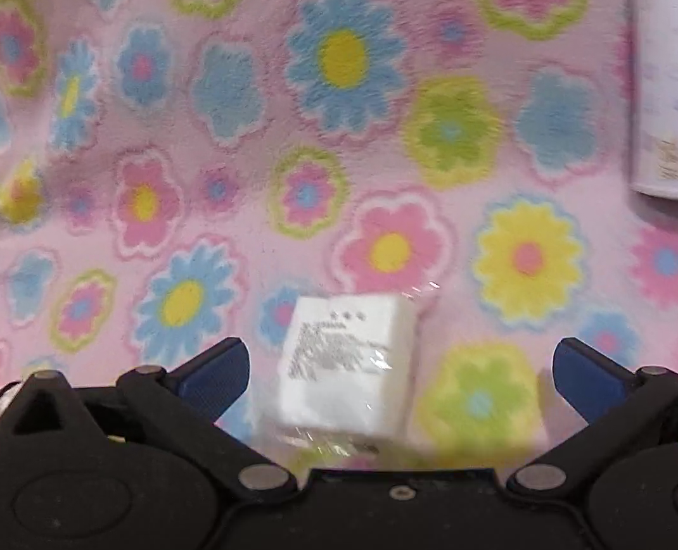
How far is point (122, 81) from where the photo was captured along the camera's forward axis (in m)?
0.24

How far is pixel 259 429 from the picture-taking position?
0.586 ft

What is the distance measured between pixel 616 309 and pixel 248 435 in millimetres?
155

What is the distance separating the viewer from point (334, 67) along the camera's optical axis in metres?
0.21

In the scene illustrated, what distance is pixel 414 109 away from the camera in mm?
217

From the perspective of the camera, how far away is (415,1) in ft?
0.63

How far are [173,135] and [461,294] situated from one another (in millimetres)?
175

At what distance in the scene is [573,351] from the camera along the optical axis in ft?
0.36

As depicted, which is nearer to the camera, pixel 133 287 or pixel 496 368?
pixel 496 368

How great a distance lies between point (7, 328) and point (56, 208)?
0.279 feet

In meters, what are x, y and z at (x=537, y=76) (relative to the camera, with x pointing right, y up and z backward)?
(0.093, 0.094, -0.196)

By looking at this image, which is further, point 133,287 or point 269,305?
point 133,287

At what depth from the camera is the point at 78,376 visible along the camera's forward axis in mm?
216

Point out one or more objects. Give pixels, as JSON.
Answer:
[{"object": "wrapped tissue pack", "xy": [346, 367]}]

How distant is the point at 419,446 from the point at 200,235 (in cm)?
16.6

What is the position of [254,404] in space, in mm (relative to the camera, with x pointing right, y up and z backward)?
(-35, -53, -187)

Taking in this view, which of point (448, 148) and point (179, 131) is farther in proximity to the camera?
point (179, 131)

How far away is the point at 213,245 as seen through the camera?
251 mm
